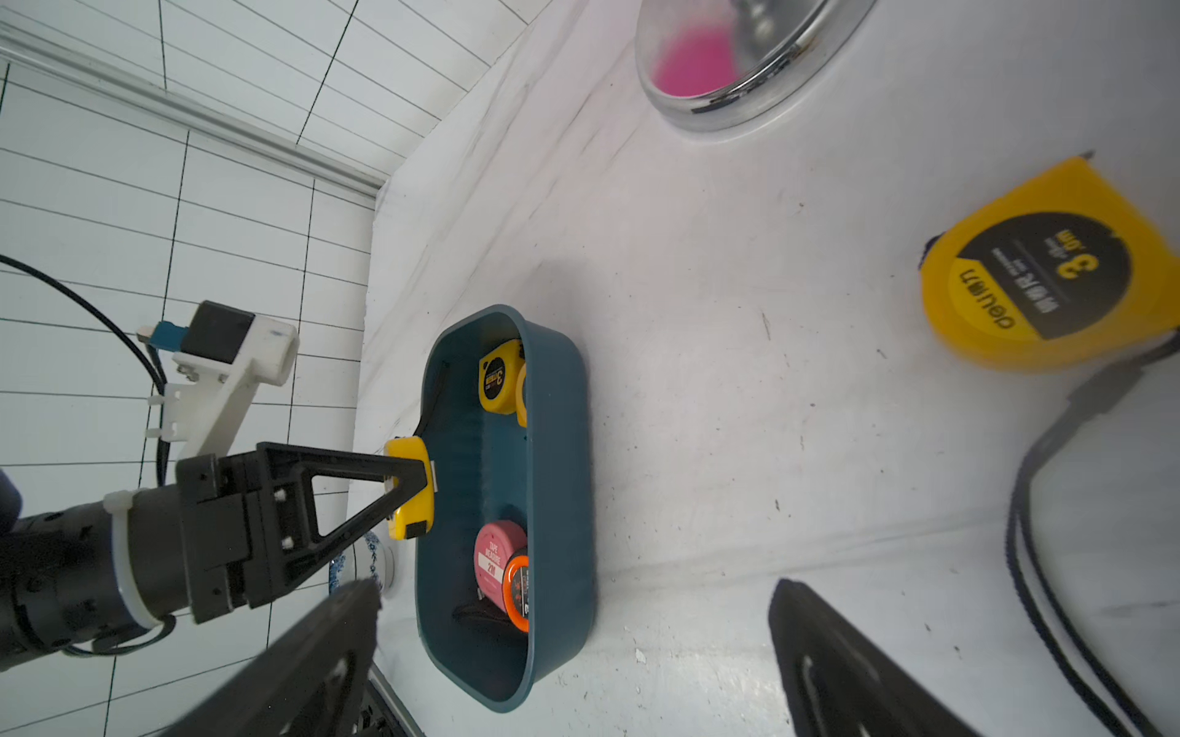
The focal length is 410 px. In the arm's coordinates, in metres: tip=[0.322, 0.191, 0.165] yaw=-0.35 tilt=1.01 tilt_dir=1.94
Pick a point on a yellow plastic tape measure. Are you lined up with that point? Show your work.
Yellow plastic tape measure: pixel (1051, 280)
Going straight down, the gripper lands at: (805, 537)
Error right in the image ≈ 0.091 m
Error up in the image ≈ 0.083 m
Image right, in the arm's axes = (cos(yaw), sin(yaw)) = (cos(-0.35), sin(-0.35)) = (0.939, -0.343)
Image up, in the arm's axes = (-sin(yaw), cos(yaw)) = (0.343, 0.939)
Move = error right · image right + error up · image up = 0.091 · (0.939, -0.343) + 0.083 · (0.343, 0.939) = (0.114, 0.047) m
Target = tip + move = (0.322, 0.191) + (0.114, 0.047) = (0.436, 0.238) m
Length of the move = √(0.114² + 0.047²) = 0.123 m
Lined up (within 0.02 m)? 0.123 ≥ 0.02, so no
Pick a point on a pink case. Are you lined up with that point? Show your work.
Pink case: pixel (501, 538)
Going straight down, the gripper lands at: (805, 537)
Error right in the image ≈ -0.222 m
Error up in the image ≈ -0.022 m
Image right, in the arm's axes = (cos(yaw), sin(yaw)) = (cos(-0.35), sin(-0.35)) = (0.939, -0.343)
Image up, in the arm's axes = (-sin(yaw), cos(yaw)) = (0.343, 0.939)
Move = error right · image right + error up · image up = -0.222 · (0.939, -0.343) + (-0.022) · (0.343, 0.939) = (-0.216, 0.055) m
Target = tip + move = (0.322, 0.191) + (-0.216, 0.055) = (0.106, 0.246) m
Length of the move = √((-0.216)² + 0.055²) = 0.223 m
Lined up (within 0.02 m)? 0.223 ≥ 0.02, so no
